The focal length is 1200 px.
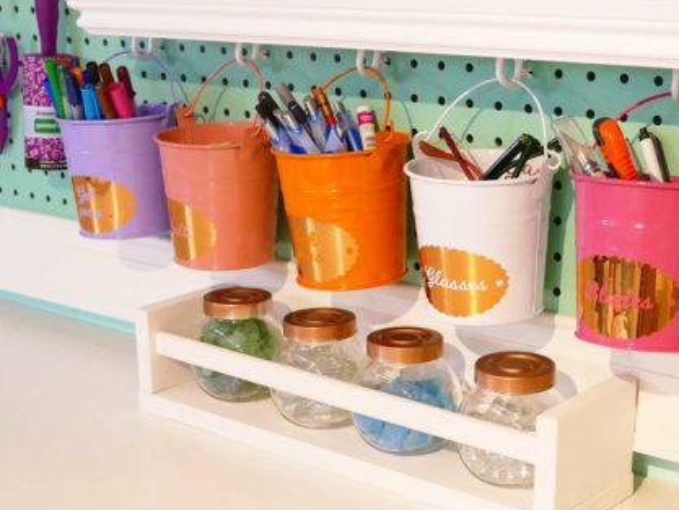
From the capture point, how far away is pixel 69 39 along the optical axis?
1550mm

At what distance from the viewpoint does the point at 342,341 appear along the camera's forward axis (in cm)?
120

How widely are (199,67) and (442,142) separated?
0.36m

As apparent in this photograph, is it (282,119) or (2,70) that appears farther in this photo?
(2,70)

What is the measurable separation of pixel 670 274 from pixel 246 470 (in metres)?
0.45

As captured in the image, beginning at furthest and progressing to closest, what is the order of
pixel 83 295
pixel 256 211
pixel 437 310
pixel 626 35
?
pixel 83 295, pixel 256 211, pixel 437 310, pixel 626 35

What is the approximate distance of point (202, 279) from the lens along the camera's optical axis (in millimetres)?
1468

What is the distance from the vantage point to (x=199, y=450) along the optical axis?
3.92ft

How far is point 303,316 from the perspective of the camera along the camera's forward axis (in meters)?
1.19

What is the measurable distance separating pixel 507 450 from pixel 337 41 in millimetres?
391

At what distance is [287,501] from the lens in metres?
1.08

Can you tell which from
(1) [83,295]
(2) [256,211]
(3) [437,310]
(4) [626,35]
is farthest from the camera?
(1) [83,295]

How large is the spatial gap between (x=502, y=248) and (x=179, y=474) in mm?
374

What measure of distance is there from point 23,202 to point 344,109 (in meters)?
0.68

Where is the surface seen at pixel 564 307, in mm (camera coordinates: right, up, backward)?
(217, -50, -1153)

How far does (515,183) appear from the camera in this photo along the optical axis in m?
1.02

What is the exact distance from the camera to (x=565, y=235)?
113 centimetres

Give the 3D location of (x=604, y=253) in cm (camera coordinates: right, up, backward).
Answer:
(21, 0, -96)

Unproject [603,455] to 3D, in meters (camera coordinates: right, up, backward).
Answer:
(0.23, -0.17, -1.03)

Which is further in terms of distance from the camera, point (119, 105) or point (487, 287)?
point (119, 105)

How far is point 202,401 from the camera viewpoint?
4.17 feet

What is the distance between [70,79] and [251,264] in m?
0.29

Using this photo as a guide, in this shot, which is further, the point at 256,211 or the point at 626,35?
the point at 256,211
